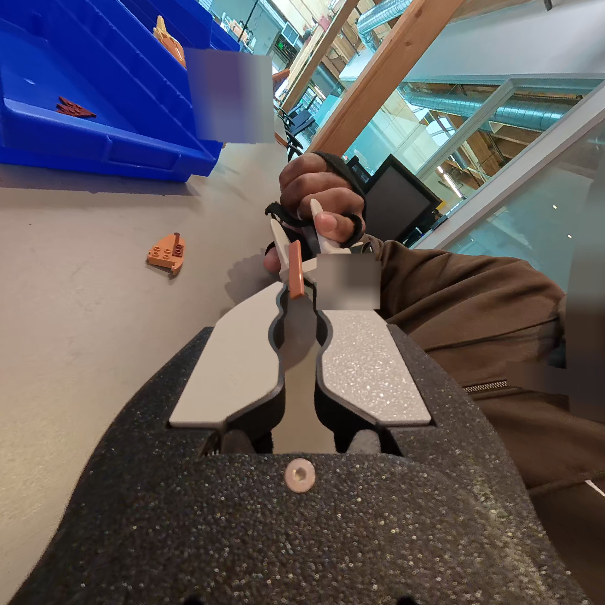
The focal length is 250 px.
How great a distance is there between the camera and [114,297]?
0.578 feet

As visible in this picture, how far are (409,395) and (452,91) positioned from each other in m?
5.33

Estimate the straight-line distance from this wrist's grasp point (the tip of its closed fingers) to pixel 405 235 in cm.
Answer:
93.8

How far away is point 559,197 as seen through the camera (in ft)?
5.62

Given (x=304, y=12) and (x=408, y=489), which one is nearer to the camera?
(x=408, y=489)

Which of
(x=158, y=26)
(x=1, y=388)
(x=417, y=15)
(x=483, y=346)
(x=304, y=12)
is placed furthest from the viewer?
(x=304, y=12)

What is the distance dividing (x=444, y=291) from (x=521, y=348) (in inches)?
4.78

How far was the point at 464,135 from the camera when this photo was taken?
2.61m

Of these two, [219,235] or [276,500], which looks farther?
[219,235]

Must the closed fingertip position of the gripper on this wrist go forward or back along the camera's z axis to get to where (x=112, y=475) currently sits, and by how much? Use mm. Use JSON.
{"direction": "back", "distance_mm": 91}

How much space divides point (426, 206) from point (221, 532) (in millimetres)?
1046

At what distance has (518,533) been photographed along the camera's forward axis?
0.149 ft

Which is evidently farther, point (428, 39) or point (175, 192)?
point (428, 39)

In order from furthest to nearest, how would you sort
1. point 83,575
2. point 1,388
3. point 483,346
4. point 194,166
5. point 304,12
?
point 304,12, point 483,346, point 194,166, point 1,388, point 83,575

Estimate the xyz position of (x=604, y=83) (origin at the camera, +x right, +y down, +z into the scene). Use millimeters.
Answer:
(1993, -1447, 1673)

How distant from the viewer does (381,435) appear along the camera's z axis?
0.205ft

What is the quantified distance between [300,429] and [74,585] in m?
0.18

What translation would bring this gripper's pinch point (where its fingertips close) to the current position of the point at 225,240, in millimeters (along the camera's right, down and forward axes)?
(-95, -68, 173)

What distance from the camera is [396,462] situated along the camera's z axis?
5.2 cm

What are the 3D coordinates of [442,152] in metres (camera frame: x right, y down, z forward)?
(1.488, -1.599, 2.703)

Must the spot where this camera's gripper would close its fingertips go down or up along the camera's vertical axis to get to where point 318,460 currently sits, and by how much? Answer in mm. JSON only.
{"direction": "down", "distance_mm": 42}

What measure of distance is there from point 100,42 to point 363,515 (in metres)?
0.53

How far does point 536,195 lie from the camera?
1.83 m

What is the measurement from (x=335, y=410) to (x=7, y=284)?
0.19 m

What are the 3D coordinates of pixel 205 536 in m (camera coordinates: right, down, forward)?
(-0.016, 0.039, 0.042)

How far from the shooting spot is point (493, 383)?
0.965 ft

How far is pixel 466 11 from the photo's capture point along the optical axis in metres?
3.44
